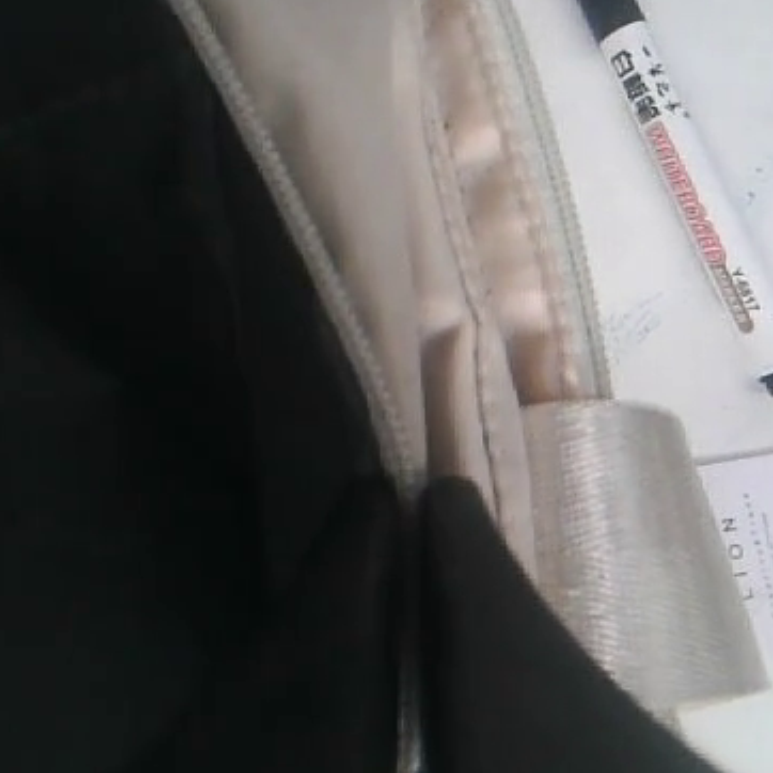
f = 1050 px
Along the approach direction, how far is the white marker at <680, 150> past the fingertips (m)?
The gripper's remaining advance to be level with the white marker at <680, 150> is 0.161 m.
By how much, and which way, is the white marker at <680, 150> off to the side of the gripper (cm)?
To be in line with the white marker at <680, 150>, the fingertips should slide 7.1 cm right.
